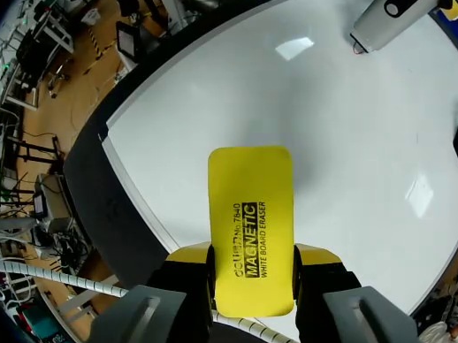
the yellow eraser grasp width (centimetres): 4
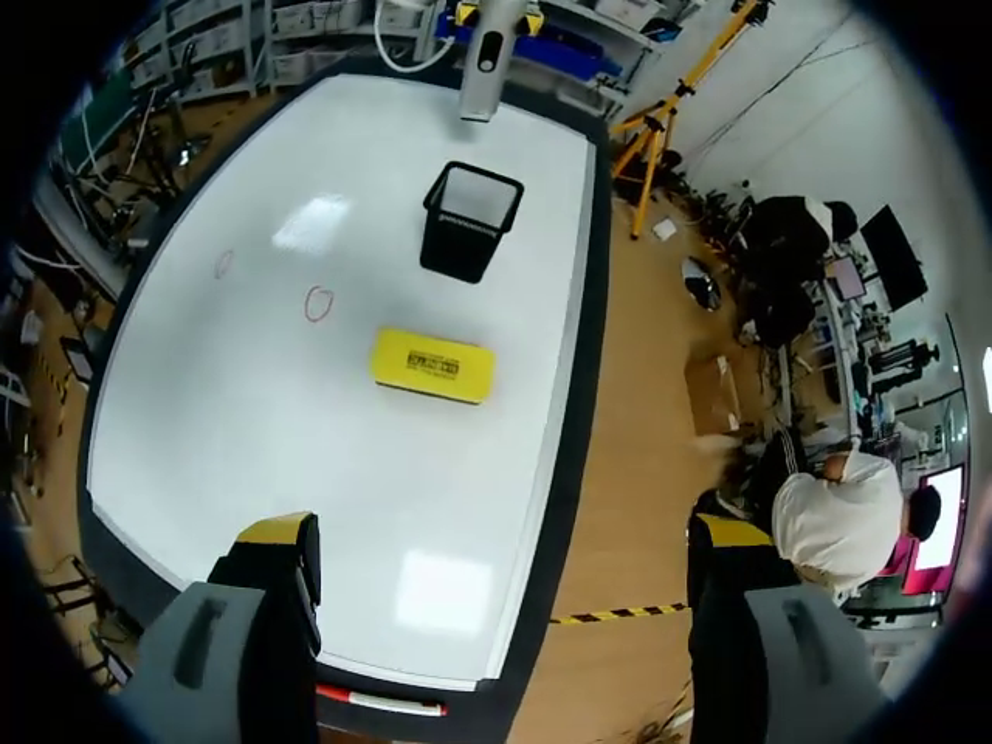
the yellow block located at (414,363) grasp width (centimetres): 5
